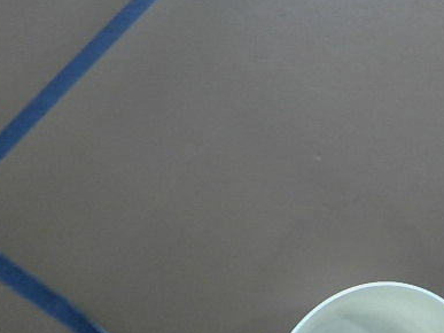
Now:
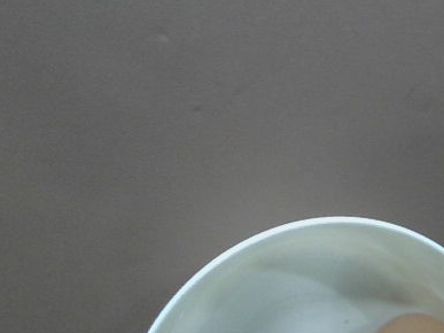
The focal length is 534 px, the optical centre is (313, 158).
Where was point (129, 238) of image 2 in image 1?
[264, 274]
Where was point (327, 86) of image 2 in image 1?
[402, 213]
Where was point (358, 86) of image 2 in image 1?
[420, 218]
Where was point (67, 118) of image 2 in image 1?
[248, 190]
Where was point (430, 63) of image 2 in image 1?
out of view
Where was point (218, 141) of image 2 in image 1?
[331, 228]
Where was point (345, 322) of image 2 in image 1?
out of view
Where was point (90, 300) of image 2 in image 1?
[230, 307]
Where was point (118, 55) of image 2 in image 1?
[287, 161]
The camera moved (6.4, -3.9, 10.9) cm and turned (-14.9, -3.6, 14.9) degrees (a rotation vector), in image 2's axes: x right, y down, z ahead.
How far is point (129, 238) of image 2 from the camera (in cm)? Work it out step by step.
Same point in image 1: (264, 274)
Lens distortion: small
With the camera's turn undone = (264, 274) rotated by (14.9, 3.6, -14.9) degrees = (311, 139)
Disparity in x = 311 - 129 = 182 px
Pixels from centre = 311 - 313 = -2 px
Depth = (focal length * move right - pixels from centre * move ahead) / disparity = (534 * 6.4 - (-2) * 10.9) / 182 = (3417.6 - (-21.8)) / 182 = 3439.4 / 182 = 18.9 cm
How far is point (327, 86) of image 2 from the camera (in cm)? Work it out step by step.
Same point in image 1: (402, 213)
Lens distortion: small
With the camera's turn undone = (402, 213) rotated by (14.9, 3.6, -14.9) degrees = (431, 45)
Disparity in x = 431 - 327 = 104 px
Pixels from centre = 431 - 313 = 118 px
Depth = (focal length * move right - pixels from centre * move ahead) / disparity = (534 * 6.4 - 118 * 10.9) / 104 = (3417.6 - 1286.2) / 104 = 2131.4 / 104 = 20.5 cm
